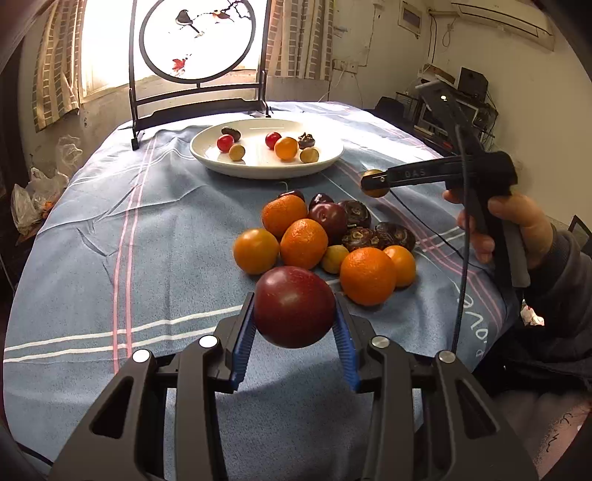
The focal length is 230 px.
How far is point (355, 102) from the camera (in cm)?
131.2
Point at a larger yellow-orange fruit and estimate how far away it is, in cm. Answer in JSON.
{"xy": [366, 274], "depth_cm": 15.3}
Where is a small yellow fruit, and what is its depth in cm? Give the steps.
Location: (332, 261)
Endpoints: (327, 272), (341, 244)
Size in pixels = √((341 - 327)² + (272 - 244)²) = 31 px
Actual size ≈ 2.6 cm
Distance from the camera = focal length · actual size / size in pixels = 230 · 2.6 / 31 = 19.3 cm
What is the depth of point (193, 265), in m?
0.19
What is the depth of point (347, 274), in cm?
16.0
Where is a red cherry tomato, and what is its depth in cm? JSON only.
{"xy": [225, 142], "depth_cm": 34.1}
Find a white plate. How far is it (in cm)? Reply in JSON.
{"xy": [259, 166], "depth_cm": 26.1}
